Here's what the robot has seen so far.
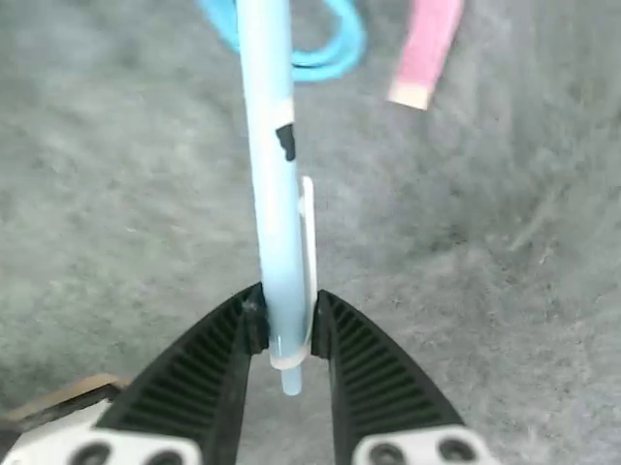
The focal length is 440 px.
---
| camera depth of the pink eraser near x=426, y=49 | 176 mm. |
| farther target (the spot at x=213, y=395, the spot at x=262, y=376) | The spot at x=262, y=376. |
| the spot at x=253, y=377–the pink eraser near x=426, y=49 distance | 177 mm. |
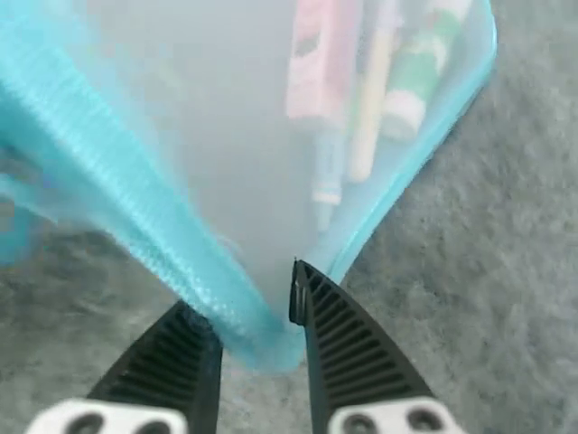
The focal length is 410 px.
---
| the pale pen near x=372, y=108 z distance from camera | 192 mm. |
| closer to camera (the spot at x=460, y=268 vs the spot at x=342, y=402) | The spot at x=342, y=402. |
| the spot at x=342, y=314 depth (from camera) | 108 mm. |
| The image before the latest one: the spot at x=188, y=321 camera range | 219 mm. |
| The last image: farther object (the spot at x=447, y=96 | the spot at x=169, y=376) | The spot at x=447, y=96. |
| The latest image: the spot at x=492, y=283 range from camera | 206 mm. |
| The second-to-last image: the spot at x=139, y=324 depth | 217 mm. |
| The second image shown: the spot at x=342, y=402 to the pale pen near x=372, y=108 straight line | 143 mm. |
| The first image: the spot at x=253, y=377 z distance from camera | 229 mm. |
